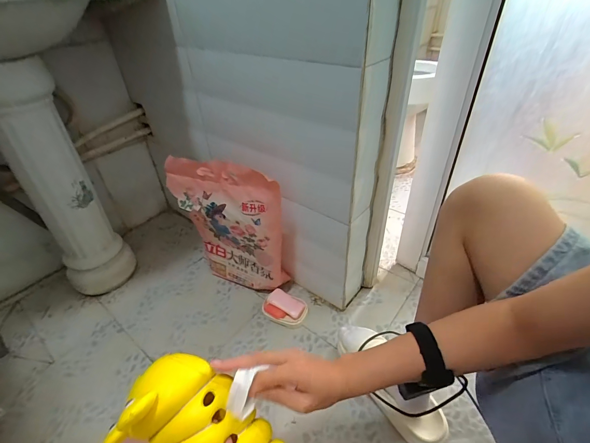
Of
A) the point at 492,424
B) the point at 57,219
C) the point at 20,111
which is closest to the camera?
the point at 492,424

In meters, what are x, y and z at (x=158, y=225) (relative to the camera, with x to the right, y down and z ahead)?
(-0.546, 0.018, 1.228)

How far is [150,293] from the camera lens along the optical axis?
93.1 cm

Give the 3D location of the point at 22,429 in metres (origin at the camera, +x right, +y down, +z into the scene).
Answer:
(-0.577, 0.441, 0.651)

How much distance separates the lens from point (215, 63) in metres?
0.702

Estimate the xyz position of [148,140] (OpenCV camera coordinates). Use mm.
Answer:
(-522, -287, 1094)

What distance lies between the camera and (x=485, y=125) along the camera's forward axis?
588 mm

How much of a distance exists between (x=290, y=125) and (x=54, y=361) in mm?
826

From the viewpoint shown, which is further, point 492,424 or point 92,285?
point 92,285

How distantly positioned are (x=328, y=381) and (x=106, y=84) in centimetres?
102.6

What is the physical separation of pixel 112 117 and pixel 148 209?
0.371 m

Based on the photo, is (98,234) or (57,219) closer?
(57,219)

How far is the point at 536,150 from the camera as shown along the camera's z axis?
545 millimetres

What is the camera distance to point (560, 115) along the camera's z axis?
50.4cm

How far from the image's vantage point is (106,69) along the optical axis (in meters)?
0.911

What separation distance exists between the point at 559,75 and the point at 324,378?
0.573 meters

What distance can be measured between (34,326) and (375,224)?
98.4cm

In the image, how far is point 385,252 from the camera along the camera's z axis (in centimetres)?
102.4

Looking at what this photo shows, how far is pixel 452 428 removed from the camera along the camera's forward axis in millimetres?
611

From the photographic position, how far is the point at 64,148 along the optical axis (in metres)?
0.732

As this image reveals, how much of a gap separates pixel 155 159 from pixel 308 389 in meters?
1.042

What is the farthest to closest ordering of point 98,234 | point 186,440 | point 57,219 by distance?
point 98,234
point 57,219
point 186,440
